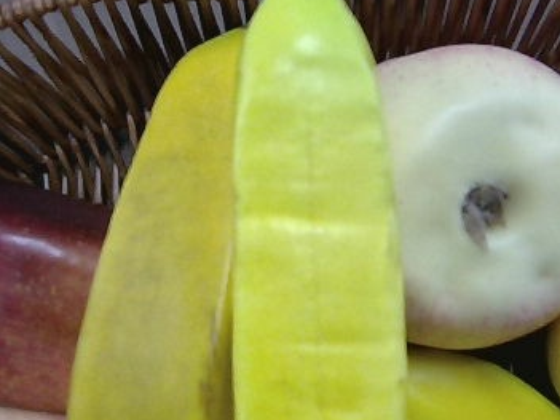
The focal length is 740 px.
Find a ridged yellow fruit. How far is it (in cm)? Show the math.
Location: (319, 345)
Edges: (235, 265), (398, 261)
Apparent size = sqrt((398 - 235)**2 + (265 - 261)**2) = 163 px
Actual size ~ 3.1 cm
Depth = focal length * actual size / apparent size = 740 * 3.1 / 163 = 14.1 cm
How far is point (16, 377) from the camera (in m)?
0.195
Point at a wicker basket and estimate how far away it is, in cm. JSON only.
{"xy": [32, 91], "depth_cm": 22.8}
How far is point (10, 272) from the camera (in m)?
0.193
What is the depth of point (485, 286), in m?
0.167
